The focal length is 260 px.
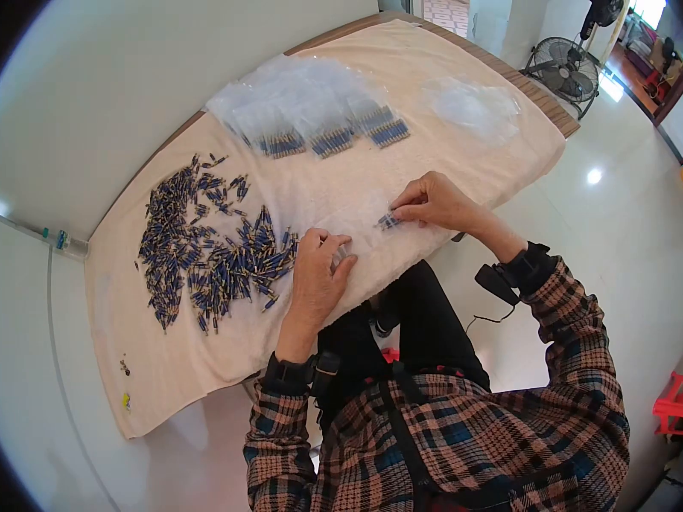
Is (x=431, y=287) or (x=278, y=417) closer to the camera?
(x=278, y=417)

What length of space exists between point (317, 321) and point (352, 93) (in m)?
0.393

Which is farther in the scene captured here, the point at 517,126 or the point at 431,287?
the point at 431,287

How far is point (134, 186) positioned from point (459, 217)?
2.773ft

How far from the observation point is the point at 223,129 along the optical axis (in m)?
0.525

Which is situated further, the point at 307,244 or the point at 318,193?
the point at 318,193

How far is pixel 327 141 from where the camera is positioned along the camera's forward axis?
43.1 cm

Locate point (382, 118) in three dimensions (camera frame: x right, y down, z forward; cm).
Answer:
(7.1, -25.0, 42.6)

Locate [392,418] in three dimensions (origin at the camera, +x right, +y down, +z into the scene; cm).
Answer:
(5.7, 18.9, 25.8)

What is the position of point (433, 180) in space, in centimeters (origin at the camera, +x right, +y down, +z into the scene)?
(11.7, -9.7, 31.2)

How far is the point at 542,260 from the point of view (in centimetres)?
25.7

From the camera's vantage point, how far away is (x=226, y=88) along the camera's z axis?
491 mm

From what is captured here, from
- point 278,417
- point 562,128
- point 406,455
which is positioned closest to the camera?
point 406,455

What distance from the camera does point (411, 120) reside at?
1.380 ft

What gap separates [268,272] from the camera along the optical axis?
0.400 m

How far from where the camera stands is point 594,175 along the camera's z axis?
1200 millimetres

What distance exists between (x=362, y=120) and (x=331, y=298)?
31.6 centimetres

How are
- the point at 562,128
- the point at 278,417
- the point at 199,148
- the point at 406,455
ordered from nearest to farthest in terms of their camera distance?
the point at 406,455, the point at 278,417, the point at 562,128, the point at 199,148

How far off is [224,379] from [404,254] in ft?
1.183

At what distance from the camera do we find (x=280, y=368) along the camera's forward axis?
31.2 cm

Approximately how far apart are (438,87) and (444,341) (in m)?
0.576

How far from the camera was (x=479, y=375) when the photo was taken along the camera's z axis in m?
0.492

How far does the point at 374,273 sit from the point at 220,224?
30.3cm
